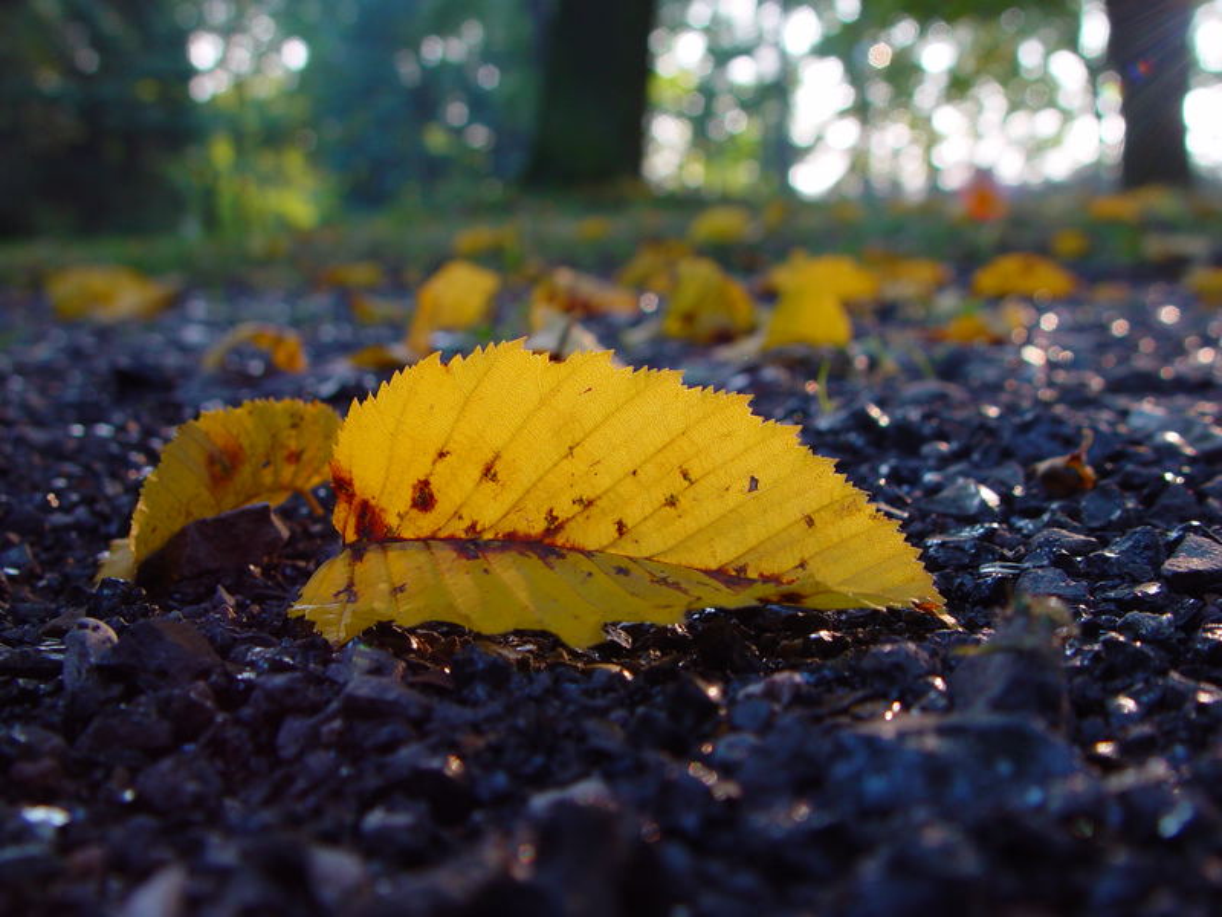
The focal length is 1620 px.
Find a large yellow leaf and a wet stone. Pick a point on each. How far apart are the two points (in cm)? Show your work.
Large yellow leaf: at (588, 503), depth ≈ 17.4 cm
Wet stone: at (162, 653), depth ≈ 17.2 cm
Offset in the image plane ≈ 4.8 cm
Depth offset = 17.4 - 17.2 = 0.2 cm
Straight-line distance = √(offset in the image plane² + depth offset²) = √(4.8² + 0.2²) = 4.8 cm
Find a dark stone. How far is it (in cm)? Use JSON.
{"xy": [216, 546], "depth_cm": 20.3}
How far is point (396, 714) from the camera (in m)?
0.163
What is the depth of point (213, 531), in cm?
20.2
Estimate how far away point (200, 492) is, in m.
0.202
